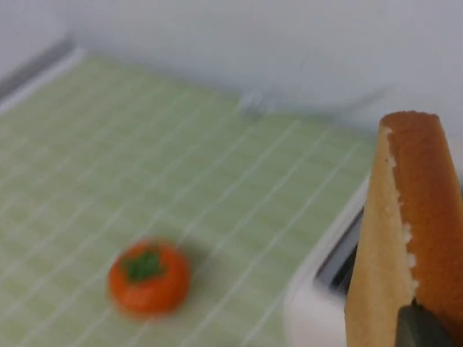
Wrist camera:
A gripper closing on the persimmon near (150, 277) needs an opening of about 8.3 centimeters.
